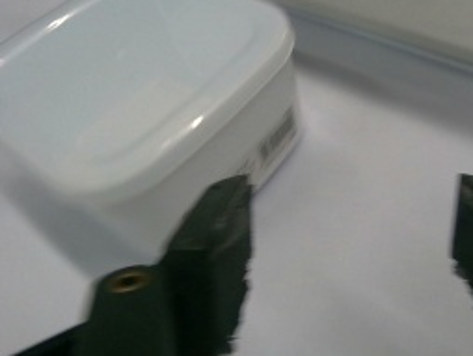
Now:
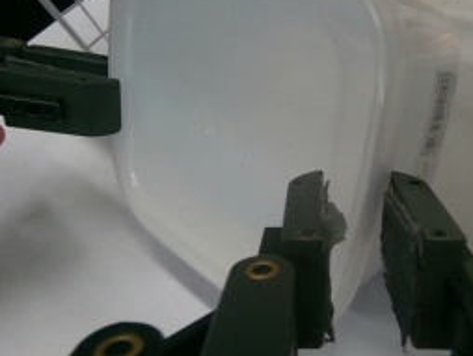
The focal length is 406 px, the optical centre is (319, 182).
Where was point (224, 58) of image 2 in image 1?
out of view
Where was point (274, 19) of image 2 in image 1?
out of view
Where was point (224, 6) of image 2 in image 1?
out of view
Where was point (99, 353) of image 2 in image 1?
on the gripper
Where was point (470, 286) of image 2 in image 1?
on the gripper
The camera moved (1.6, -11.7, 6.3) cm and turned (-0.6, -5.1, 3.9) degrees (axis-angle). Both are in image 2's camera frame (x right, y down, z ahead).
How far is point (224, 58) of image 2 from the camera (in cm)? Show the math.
Match in image 1: out of view, so can't triangulate
Depth: about 13.9 cm
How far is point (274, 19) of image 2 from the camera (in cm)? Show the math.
Match in image 1: out of view, so can't triangulate
Depth: about 11.4 cm
